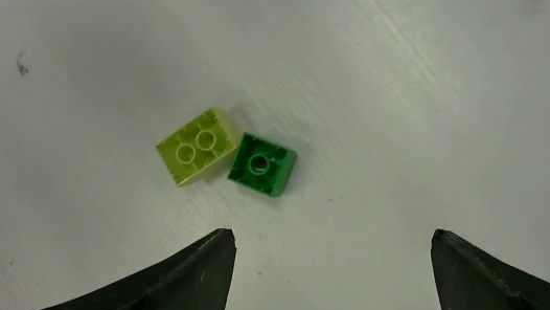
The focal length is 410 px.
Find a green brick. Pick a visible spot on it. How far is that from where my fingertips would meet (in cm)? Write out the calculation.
Where the fingertips would meet: pixel (331, 238), depth ~ 14.9 cm
Green brick: pixel (264, 163), depth ~ 26.5 cm
Ahead = object depth - fingertip depth = 26.5 - 14.9 = 11.6 cm
Right of the fingertips ~ -4.3 cm
Down from the fingertips ~ -3.2 cm
Straight-line distance = sqrt(ahead**2 + right**2 + down**2) = sqrt(11.6**2 + (-4.3)**2 + (-3.2)**2) = 12.8 cm
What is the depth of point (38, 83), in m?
0.306
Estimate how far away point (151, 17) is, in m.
0.292
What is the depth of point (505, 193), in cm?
25.4
